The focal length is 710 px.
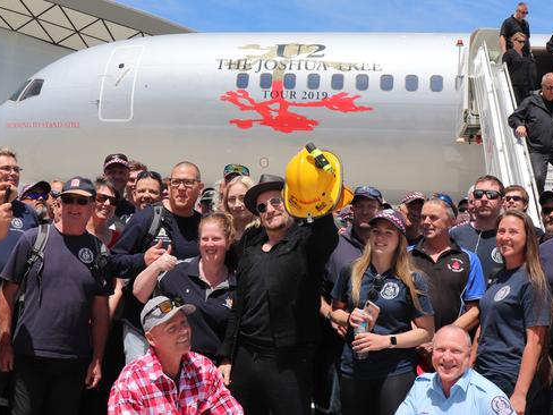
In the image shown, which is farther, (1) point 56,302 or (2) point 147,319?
(1) point 56,302

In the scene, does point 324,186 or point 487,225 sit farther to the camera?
point 487,225

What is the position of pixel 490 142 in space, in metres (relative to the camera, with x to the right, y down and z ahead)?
(3.08, -0.94, 10.27)

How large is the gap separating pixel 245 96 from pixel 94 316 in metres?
9.35

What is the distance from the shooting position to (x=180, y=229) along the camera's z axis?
538cm

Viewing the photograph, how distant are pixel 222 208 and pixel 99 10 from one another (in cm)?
2560

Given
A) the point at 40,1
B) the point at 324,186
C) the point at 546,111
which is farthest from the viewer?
the point at 40,1

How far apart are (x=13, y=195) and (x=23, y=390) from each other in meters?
1.57

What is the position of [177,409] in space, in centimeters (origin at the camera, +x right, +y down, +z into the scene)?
(-52, 106, 370)

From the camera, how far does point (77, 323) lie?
15.6ft

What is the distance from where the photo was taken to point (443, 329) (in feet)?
12.9

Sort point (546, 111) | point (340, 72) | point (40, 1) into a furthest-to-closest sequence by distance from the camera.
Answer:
point (40, 1) → point (340, 72) → point (546, 111)

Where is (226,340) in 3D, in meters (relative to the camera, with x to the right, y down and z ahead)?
(-0.32, 0.84, 4.48)

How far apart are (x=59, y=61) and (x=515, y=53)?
10.1 metres

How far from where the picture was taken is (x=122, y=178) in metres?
7.52

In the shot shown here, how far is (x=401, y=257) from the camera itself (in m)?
4.50

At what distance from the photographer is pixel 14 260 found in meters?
4.73

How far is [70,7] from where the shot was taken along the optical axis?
28.3 m

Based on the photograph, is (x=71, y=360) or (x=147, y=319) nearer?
(x=147, y=319)

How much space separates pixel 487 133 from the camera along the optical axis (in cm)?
1060

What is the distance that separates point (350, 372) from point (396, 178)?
378 inches

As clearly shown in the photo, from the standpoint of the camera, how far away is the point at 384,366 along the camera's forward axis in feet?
14.3

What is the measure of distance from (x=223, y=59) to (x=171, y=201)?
924 centimetres
